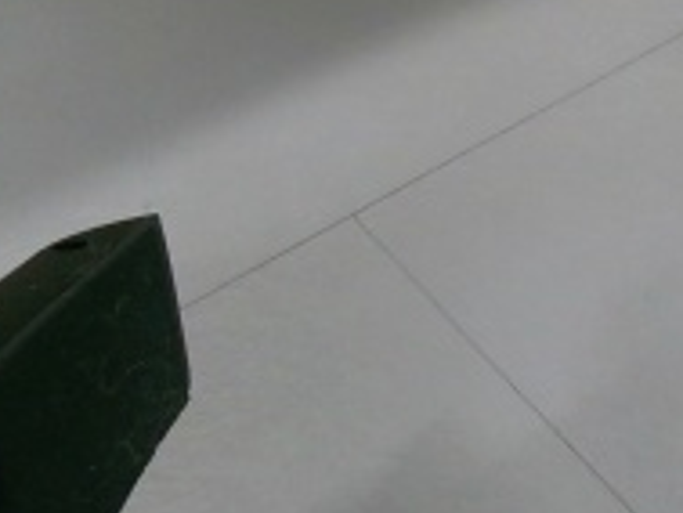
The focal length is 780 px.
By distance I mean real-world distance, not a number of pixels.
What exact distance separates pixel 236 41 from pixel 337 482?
0.120 meters

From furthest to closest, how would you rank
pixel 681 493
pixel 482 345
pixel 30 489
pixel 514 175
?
pixel 514 175, pixel 482 345, pixel 681 493, pixel 30 489

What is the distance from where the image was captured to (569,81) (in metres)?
0.194

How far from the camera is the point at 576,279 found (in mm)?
158

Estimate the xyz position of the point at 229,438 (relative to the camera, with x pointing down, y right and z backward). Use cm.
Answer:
(3.2, -1.9, -14.1)

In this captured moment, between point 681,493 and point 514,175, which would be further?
point 514,175

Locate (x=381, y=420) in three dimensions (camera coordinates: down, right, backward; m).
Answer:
(0.030, 0.007, -0.141)

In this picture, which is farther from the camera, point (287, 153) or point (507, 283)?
point (287, 153)

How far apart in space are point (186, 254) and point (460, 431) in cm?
6.7

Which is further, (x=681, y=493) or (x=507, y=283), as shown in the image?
(x=507, y=283)

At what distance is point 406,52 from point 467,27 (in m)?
0.019

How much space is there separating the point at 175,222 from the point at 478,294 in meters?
0.065

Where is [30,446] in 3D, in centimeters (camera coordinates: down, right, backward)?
(1.6, -2.5, -6.9)

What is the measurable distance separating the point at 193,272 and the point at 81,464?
3.53 inches

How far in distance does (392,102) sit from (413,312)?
6.0cm

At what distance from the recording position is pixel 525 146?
0.181 metres

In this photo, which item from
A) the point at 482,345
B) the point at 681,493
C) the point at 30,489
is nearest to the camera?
the point at 30,489

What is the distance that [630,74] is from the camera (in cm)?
19.5

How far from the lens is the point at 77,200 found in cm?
17.7

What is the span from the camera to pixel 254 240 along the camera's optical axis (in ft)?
0.551

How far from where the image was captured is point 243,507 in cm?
13.3

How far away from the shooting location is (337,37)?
0.207 metres

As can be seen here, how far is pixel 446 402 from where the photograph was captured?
0.467 ft
